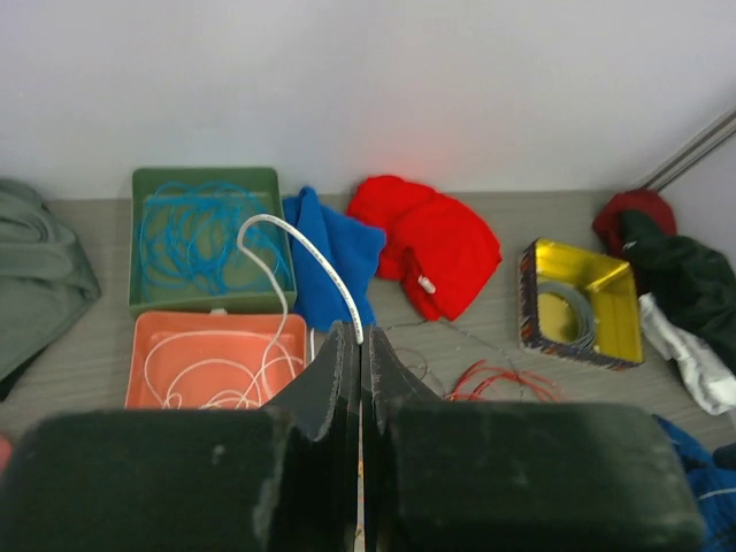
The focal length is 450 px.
**Question:** Between the spot at pixel (587, 284) and the spot at pixel (332, 285), which is nearer the lens? Answer in a sentence.
**Answer:** The spot at pixel (332, 285) is in front.

**Question:** What distance separates the spot at pixel (332, 285) from the spot at pixel (604, 16)? (in mm) Tell me briefly.
**Answer:** Looks like 433 mm.

**Question:** Camera-to-spot at pixel (604, 16) range? (in mm) Tell me briefly.
**Answer:** Roughly 495 mm.

**Question:** How far from the spot at pixel (236, 322) is the spot at pixel (587, 284)? (in mm) Tell me briefly.
**Answer:** 561 mm

